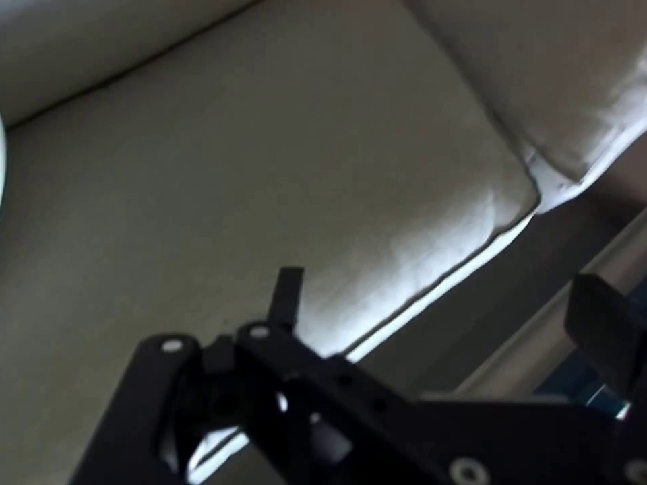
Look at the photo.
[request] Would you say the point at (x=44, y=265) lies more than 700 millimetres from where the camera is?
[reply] no
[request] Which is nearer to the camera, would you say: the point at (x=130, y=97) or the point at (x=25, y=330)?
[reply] the point at (x=25, y=330)
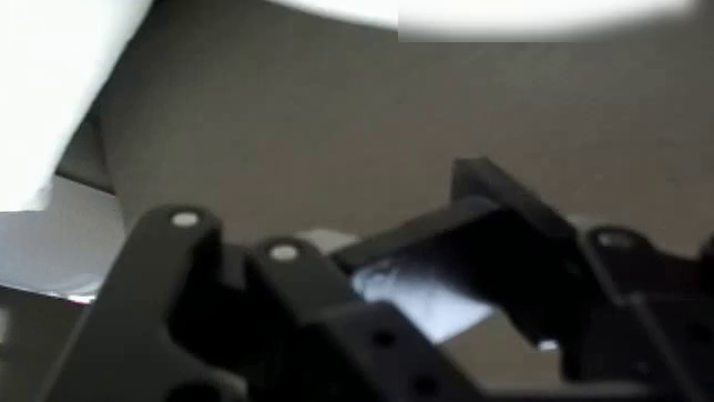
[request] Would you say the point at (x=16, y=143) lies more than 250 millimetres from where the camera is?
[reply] yes
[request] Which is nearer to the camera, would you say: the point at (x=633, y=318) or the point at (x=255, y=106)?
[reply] the point at (x=633, y=318)
